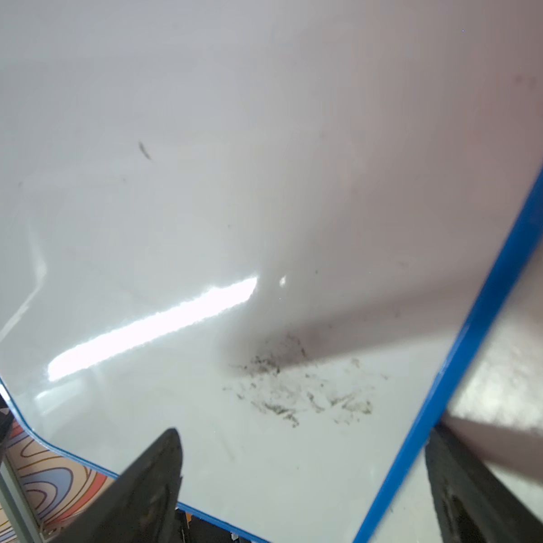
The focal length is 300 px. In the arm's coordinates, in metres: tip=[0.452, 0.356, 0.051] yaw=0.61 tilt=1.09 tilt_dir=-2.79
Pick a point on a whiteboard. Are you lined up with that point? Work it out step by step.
Whiteboard: pixel (211, 197)
Spot straight below the gripper: (358, 424)
Offset right in the picture ≈ -0.017 m
Offset up in the picture ≈ 0.070 m
Picture right, in the arm's axes = (cos(yaw), sin(yaw)) = (cos(0.61), sin(0.61)) = (0.820, 0.573)
Picture up, in the arm's axes = (-sin(yaw), cos(yaw)) = (-0.573, 0.820)
Move = offset right × picture right + offset up × picture up = -0.017 × (0.820, 0.573) + 0.070 × (-0.573, 0.820) = (-0.054, 0.048) m
Goal = tip + move = (0.452, 0.356) + (-0.054, 0.048) = (0.398, 0.404) m
Length of the move = √((-0.054)² + 0.048²) = 0.072 m
Lined up (within 0.02 m)? 0.072 ≥ 0.02, so no
